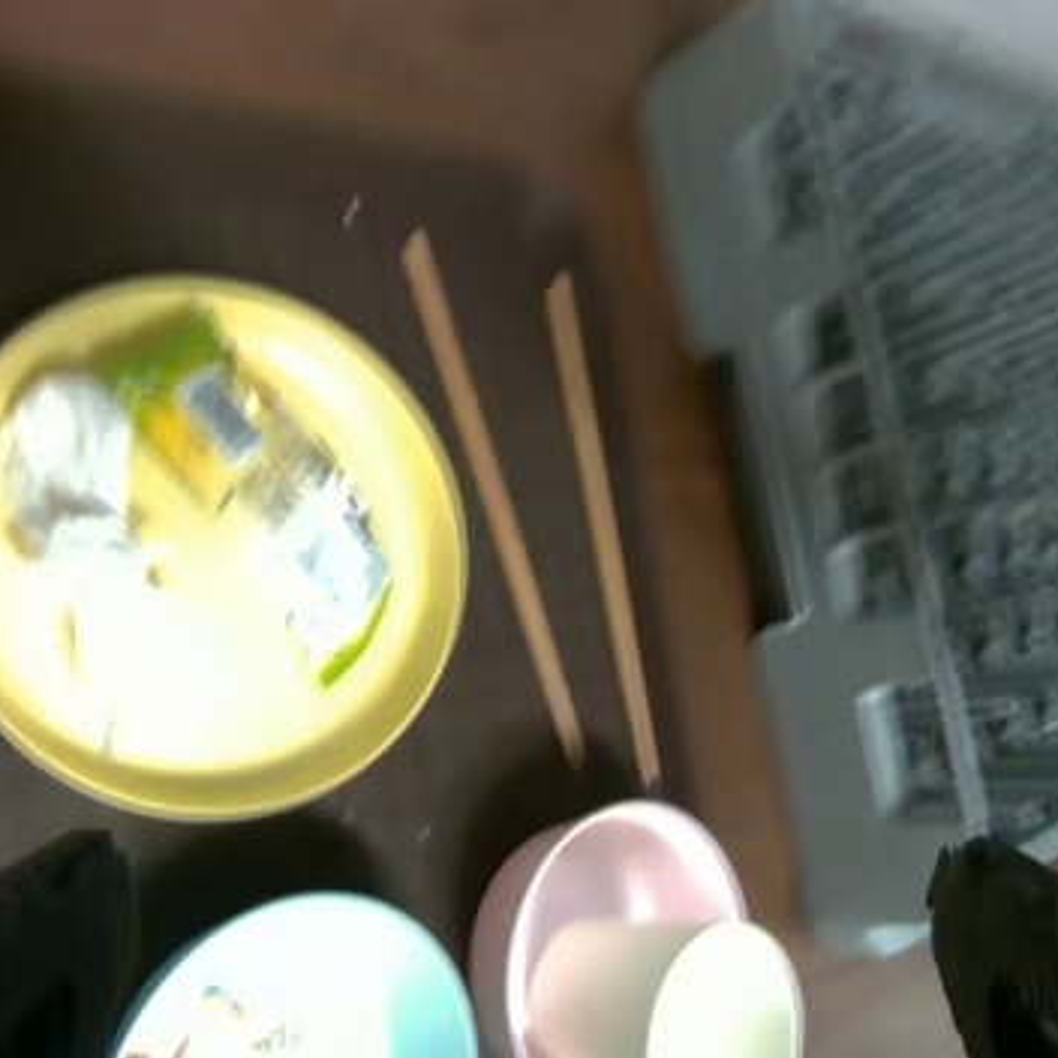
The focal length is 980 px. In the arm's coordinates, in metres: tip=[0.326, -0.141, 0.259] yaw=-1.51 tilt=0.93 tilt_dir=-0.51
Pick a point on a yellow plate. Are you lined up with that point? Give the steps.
Yellow plate: pixel (241, 737)
Where the gripper would land if lowered straight down: (21, 841)
Error right in the image ≈ 0.066 m
Error up in the image ≈ 0.035 m
Image right, in the arm's axes = (cos(yaw), sin(yaw)) = (cos(-1.51), sin(-1.51)) = (0.061, -0.998)
Image up, in the arm's axes = (-sin(yaw), cos(yaw)) = (0.998, 0.061)
Move = error right * image right + error up * image up = 0.066 * (0.061, -0.998) + 0.035 * (0.998, 0.061) = (0.039, -0.064) m
Target = tip + move = (0.326, -0.141) + (0.039, -0.064) = (0.365, -0.205) m
Length of the move = sqrt(0.039^2 + (-0.064)^2) = 0.075 m
Lined up (within 0.02 m)? 0.075 >= 0.02, so no
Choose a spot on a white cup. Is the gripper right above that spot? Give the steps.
White cup: pixel (662, 1002)
Where the gripper would land if lowered straight down: (21, 841)
Error right in the image ≈ 0.188 m
Error up in the image ≈ -0.050 m
Image right, in the arm's axes = (cos(yaw), sin(yaw)) = (cos(-1.51), sin(-1.51)) = (0.061, -0.998)
Image up, in the arm's axes = (-sin(yaw), cos(yaw)) = (0.998, 0.061)
Move = error right * image right + error up * image up = 0.188 * (0.061, -0.998) + (-0.050) * (0.998, 0.061) = (-0.038, -0.191) m
Target = tip + move = (0.326, -0.141) + (-0.038, -0.191) = (0.288, -0.332) m
Length of the move = sqrt((-0.038)^2 + (-0.191)^2) = 0.195 m
Lined up (within 0.02 m)? 0.195 >= 0.02, so no
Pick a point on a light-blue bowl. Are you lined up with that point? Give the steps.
Light-blue bowl: pixel (323, 987)
Where the gripper would land if lowered straight down: (21, 841)
Error right in the image ≈ 0.101 m
Error up in the image ≈ -0.048 m
Image right, in the arm's axes = (cos(yaw), sin(yaw)) = (cos(-1.51), sin(-1.51)) = (0.061, -0.998)
Image up, in the arm's axes = (-sin(yaw), cos(yaw)) = (0.998, 0.061)
Move = error right * image right + error up * image up = 0.101 * (0.061, -0.998) + (-0.048) * (0.998, 0.061) = (-0.042, -0.104) m
Target = tip + move = (0.326, -0.141) + (-0.042, -0.104) = (0.284, -0.245) m
Length of the move = sqrt((-0.042)^2 + (-0.104)^2) = 0.112 m
Lined up (within 0.02 m)? 0.112 >= 0.02, so no
